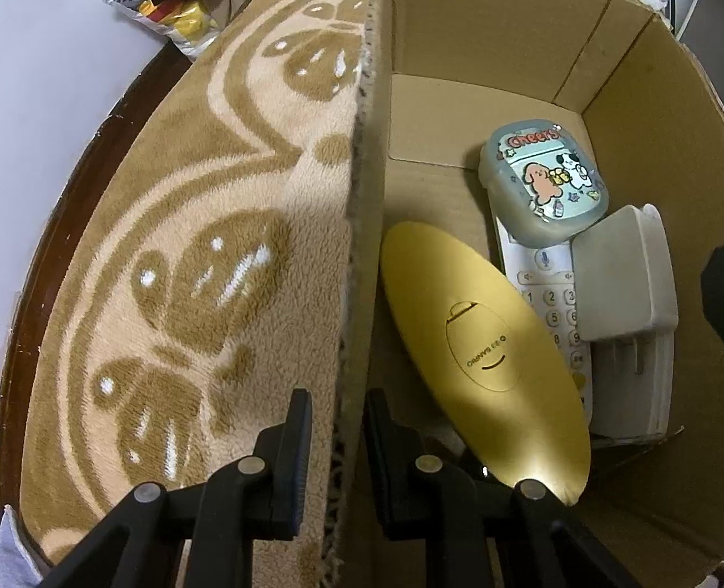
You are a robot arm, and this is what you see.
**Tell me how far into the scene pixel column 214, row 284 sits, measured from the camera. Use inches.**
7.1 inches.

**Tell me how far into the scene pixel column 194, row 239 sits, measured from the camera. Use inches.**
7.5 inches.

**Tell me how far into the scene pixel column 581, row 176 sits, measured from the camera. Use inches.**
4.8 inches.

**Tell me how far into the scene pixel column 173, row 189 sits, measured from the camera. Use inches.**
7.9 inches.

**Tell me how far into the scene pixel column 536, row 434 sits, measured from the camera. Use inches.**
4.4 inches.

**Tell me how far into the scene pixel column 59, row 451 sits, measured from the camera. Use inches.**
6.3 inches.

